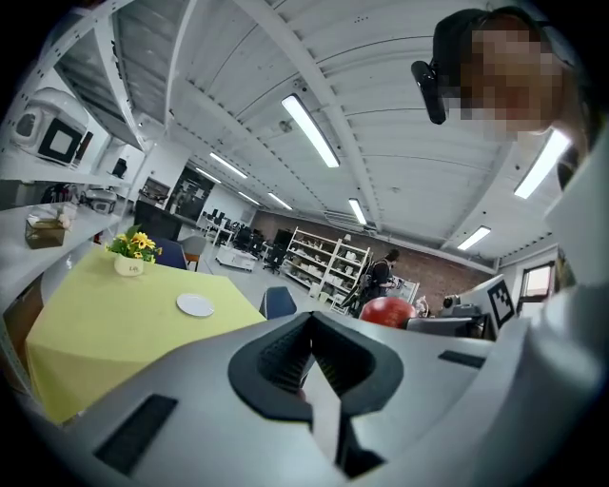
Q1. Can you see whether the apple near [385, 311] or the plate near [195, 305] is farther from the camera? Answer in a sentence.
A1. Between the apple near [385, 311] and the plate near [195, 305], the more distant from the lens is the plate.

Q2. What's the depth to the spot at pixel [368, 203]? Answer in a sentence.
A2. Seen from the camera, the spot at pixel [368, 203] lies at a depth of 307cm.

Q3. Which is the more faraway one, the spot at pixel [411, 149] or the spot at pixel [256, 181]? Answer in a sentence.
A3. As for the spot at pixel [411, 149] and the spot at pixel [256, 181], the farther away is the spot at pixel [256, 181].

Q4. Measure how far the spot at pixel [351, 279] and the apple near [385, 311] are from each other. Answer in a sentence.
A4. The straight-line distance between the spot at pixel [351, 279] and the apple near [385, 311] is 446cm.

